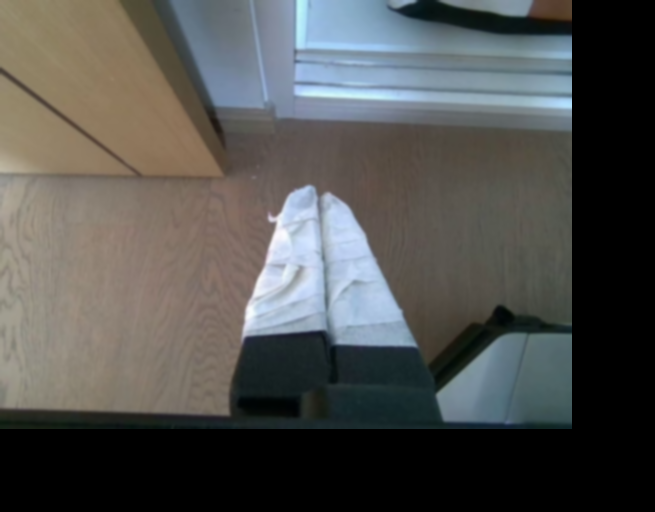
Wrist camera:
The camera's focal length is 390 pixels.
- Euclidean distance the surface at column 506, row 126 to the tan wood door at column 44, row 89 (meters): 0.762
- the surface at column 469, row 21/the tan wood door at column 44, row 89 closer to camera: tan wood door at column 44, row 89
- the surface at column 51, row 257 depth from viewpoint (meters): 0.703
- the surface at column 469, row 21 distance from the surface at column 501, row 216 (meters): 0.343
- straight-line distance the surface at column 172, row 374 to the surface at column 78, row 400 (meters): 0.167
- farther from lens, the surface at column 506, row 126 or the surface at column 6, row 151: surface at column 506, row 126
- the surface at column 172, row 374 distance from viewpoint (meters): 0.664
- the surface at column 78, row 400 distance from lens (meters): 0.654
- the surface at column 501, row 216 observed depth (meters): 0.723
